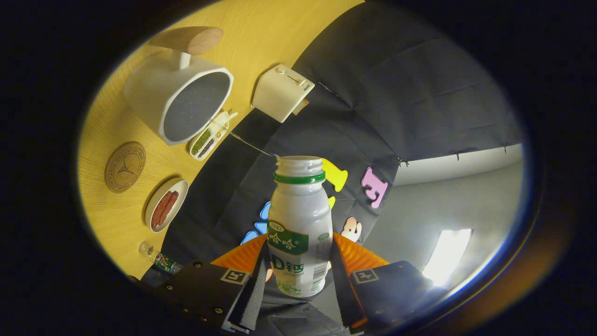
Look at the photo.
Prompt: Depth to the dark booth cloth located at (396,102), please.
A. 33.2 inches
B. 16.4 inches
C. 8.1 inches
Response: A

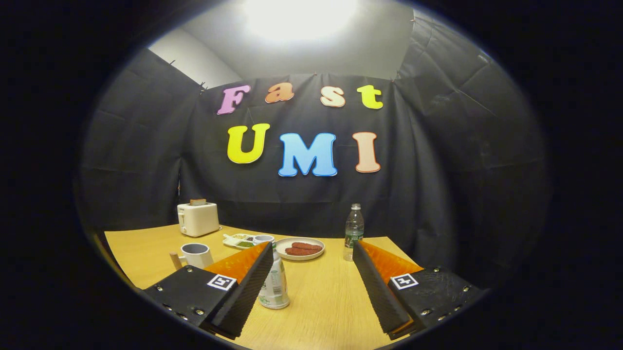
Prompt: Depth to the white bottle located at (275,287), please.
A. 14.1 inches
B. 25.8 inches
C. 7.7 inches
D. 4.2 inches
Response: C

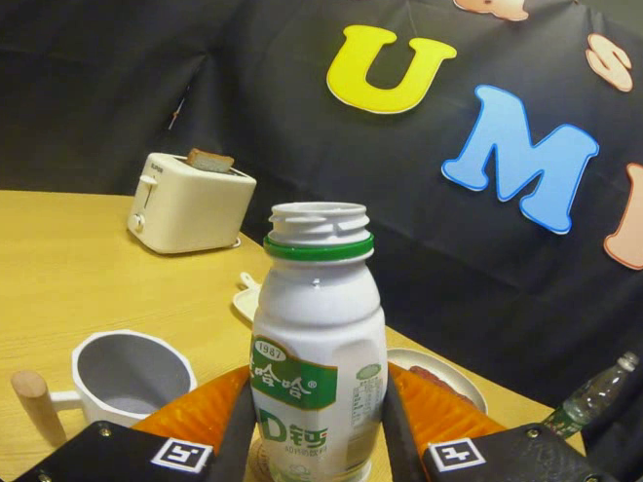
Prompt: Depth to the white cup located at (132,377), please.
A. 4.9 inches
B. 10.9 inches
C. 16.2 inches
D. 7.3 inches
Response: D

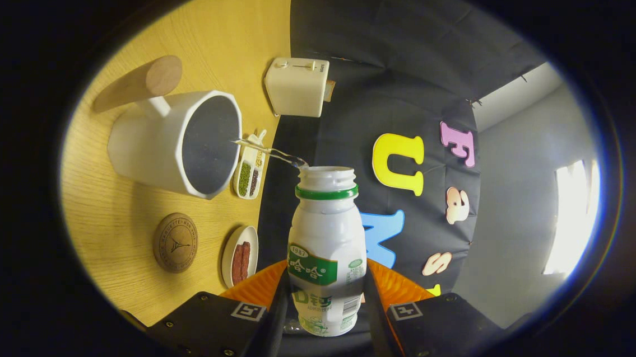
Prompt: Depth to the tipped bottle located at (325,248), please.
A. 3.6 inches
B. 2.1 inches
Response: A

